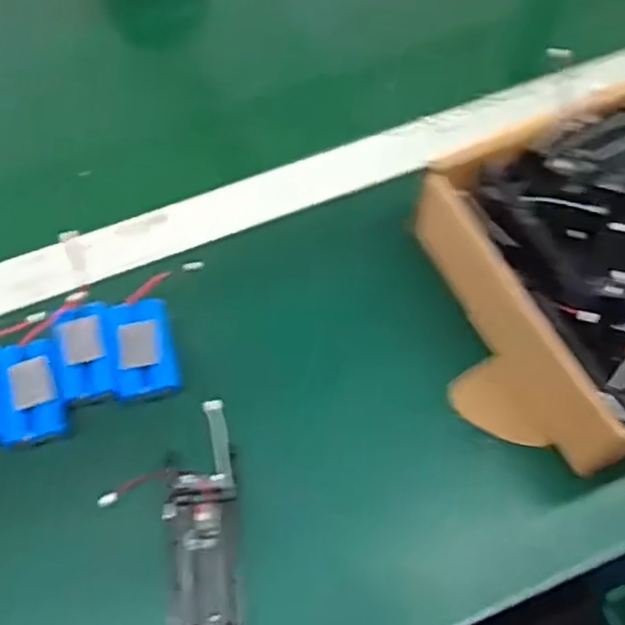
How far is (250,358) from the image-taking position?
0.520 m

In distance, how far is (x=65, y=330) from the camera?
46.0cm

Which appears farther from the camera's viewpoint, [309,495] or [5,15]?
[5,15]

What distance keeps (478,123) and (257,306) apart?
22.1cm

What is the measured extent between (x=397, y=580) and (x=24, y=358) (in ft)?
0.917

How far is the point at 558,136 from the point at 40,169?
71.0 cm

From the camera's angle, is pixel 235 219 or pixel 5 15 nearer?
pixel 235 219

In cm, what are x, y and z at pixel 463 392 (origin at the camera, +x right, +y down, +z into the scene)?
(9.8, 5.3, 47.7)

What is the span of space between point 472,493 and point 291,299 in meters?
0.183

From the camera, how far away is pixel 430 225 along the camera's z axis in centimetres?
48.1

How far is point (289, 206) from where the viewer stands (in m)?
0.532

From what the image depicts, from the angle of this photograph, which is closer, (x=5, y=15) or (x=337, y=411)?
(x=337, y=411)

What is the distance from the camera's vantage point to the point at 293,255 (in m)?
0.527

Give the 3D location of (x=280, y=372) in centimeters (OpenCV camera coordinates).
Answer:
(-2.3, 4.4, 51.9)

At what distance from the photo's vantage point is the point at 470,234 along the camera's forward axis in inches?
17.87

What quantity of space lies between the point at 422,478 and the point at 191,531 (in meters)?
0.157

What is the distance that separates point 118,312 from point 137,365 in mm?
40

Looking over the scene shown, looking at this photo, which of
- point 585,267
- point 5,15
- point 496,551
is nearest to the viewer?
point 496,551

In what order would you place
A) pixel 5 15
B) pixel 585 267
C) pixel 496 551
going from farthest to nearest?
1. pixel 5 15
2. pixel 585 267
3. pixel 496 551

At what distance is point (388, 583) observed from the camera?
46.8 cm

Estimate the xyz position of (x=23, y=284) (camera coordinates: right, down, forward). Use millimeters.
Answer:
(-201, -18, 496)

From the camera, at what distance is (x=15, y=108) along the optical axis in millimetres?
890

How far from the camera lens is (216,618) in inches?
15.42
